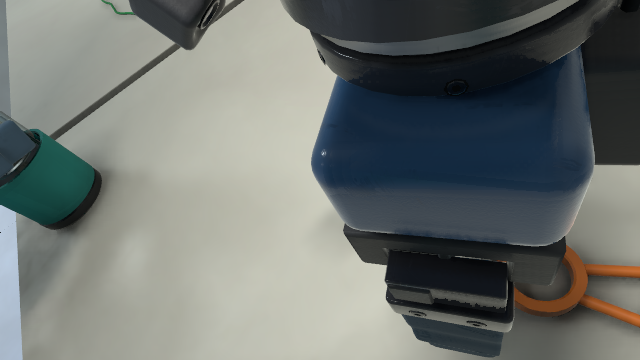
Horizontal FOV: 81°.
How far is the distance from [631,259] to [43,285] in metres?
0.452

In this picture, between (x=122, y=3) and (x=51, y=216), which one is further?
(x=122, y=3)

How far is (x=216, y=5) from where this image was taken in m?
0.127

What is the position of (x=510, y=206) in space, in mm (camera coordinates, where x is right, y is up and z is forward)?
(33, -5, 64)

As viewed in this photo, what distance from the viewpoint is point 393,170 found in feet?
0.220

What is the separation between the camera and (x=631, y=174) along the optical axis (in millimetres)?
223

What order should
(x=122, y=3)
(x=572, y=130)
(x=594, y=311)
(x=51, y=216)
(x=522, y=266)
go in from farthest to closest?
1. (x=122, y=3)
2. (x=51, y=216)
3. (x=594, y=311)
4. (x=522, y=266)
5. (x=572, y=130)

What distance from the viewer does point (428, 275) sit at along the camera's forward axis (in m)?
0.091

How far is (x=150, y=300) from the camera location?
295mm

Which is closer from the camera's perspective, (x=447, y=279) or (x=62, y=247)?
(x=447, y=279)

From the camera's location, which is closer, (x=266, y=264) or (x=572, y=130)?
(x=572, y=130)

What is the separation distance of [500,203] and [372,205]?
2.4 cm

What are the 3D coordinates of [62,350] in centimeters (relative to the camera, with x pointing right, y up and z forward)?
(-20.6, -13.6, 29.9)

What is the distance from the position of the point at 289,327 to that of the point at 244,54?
0.325 m

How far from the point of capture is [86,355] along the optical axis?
288mm

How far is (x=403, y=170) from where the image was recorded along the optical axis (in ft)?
0.217

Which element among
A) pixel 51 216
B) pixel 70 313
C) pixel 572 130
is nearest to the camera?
pixel 572 130

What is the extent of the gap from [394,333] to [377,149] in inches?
7.19

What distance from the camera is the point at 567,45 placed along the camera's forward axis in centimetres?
6.2

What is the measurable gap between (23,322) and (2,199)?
0.111m

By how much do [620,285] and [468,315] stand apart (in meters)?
0.158

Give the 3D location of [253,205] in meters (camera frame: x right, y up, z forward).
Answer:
(-0.055, -0.021, 0.312)

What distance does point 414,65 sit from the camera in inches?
2.54
